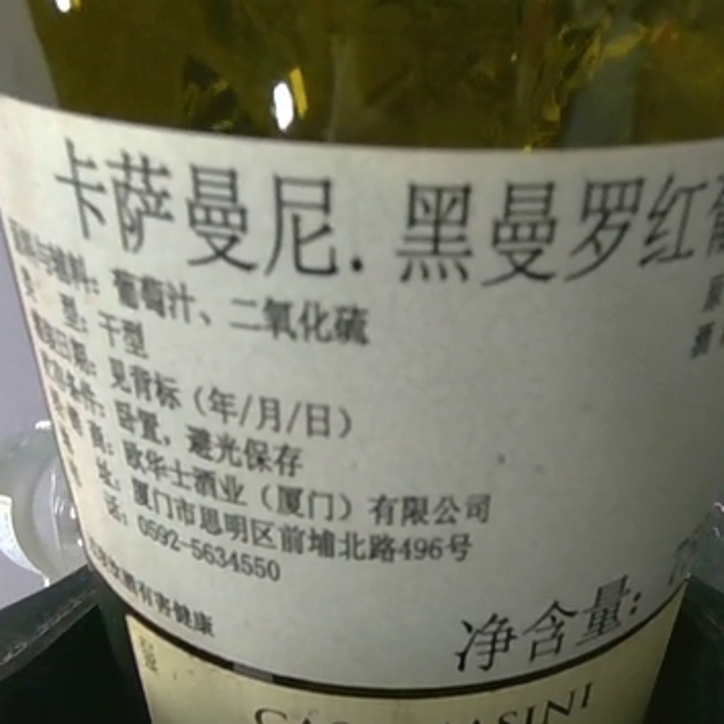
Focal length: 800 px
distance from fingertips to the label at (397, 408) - 9.7 centimetres
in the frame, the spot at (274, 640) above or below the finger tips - below
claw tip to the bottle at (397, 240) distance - 10.5 centimetres
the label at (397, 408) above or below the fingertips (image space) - above
